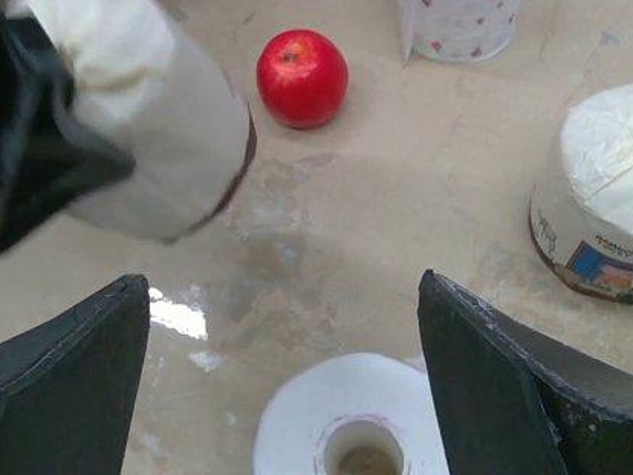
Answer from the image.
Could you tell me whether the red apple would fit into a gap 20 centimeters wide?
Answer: yes
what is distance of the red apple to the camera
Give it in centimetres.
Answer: 47.5 centimeters
